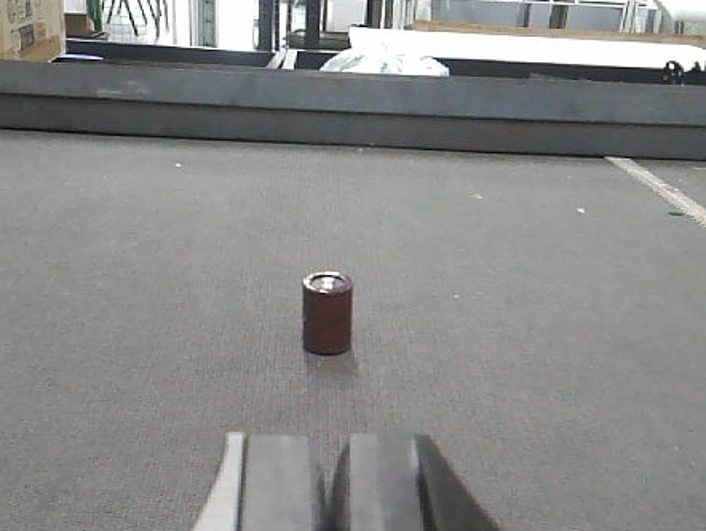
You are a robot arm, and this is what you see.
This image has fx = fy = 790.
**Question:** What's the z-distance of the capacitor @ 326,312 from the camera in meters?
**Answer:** 0.446

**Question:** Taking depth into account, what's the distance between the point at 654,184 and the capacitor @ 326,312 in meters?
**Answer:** 0.515

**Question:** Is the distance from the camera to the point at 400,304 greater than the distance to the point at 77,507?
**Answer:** Yes.

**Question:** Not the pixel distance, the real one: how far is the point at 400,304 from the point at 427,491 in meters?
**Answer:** 0.425

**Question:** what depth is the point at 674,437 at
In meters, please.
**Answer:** 0.405

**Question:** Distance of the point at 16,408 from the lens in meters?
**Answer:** 0.383

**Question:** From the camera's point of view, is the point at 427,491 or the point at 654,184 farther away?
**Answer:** point at 654,184

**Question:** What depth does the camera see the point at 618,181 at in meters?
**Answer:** 0.837

